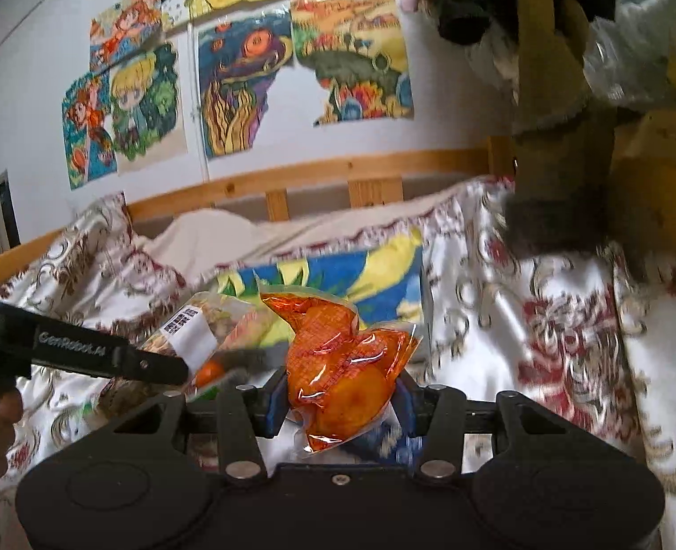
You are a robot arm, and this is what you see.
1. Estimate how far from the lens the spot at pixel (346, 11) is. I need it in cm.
Approximately 62.4cm.
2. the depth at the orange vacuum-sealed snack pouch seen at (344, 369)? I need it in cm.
Approximately 12.0cm.
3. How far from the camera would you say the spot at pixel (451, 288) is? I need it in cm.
Approximately 39.9cm.
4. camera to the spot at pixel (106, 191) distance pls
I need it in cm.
Approximately 81.6cm.
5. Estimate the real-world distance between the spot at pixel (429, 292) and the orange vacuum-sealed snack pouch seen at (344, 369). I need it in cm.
Approximately 24.5cm.
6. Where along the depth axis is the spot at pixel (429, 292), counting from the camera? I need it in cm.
Approximately 34.5cm.
